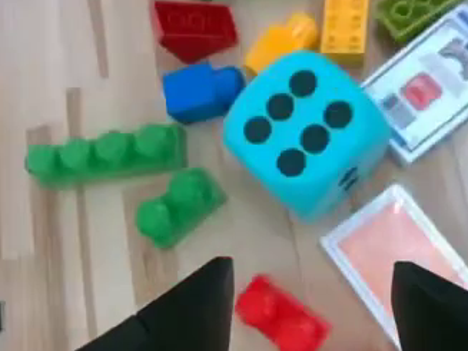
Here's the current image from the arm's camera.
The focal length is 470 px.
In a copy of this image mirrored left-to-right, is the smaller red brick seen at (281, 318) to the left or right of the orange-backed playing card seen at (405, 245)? right
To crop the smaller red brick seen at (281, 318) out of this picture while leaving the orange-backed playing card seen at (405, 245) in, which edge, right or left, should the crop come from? left
